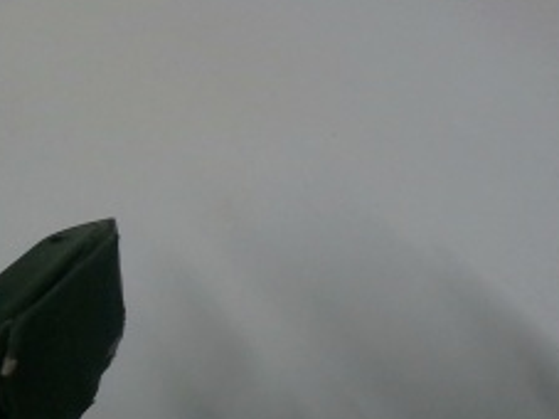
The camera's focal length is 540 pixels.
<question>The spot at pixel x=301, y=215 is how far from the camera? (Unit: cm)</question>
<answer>18.5 cm.</answer>
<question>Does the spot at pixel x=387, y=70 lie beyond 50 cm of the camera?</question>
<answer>No.</answer>
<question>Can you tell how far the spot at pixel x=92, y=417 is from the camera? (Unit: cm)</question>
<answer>14.2 cm.</answer>
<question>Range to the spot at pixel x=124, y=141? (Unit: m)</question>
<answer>0.206 m.</answer>
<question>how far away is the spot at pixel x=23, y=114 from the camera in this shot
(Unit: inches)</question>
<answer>8.4 in.</answer>
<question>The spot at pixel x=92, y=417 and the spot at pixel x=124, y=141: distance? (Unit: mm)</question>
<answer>104 mm.</answer>
